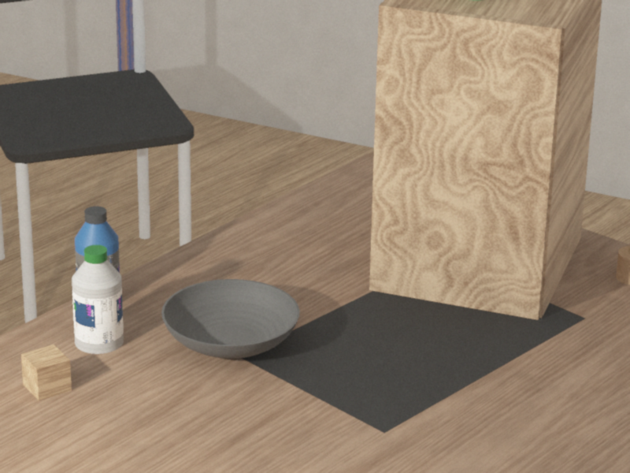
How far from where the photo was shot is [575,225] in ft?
8.929

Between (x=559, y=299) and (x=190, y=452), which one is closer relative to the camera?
(x=190, y=452)

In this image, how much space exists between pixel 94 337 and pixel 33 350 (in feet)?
0.333

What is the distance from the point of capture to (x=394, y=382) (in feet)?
7.909

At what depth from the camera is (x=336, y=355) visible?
2.471 m

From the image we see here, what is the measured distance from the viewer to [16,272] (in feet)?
15.251

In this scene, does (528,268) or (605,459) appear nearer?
(605,459)

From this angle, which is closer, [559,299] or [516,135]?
[516,135]

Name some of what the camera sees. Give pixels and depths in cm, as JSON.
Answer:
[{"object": "block", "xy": [46, 372], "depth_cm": 234.7}, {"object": "bowl", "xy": [230, 317], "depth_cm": 254.5}]

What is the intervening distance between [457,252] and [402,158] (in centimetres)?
15.4

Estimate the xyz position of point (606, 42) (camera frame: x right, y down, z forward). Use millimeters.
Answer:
(769, -509, 4925)

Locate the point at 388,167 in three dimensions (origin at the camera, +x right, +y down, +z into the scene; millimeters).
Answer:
(100, -94, 2541)

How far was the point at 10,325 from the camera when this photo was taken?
4.408 m

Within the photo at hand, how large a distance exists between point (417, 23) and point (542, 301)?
1.395ft

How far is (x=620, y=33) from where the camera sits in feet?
16.068

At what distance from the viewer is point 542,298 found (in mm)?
2556

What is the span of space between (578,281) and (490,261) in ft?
0.596

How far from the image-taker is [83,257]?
253.7 centimetres
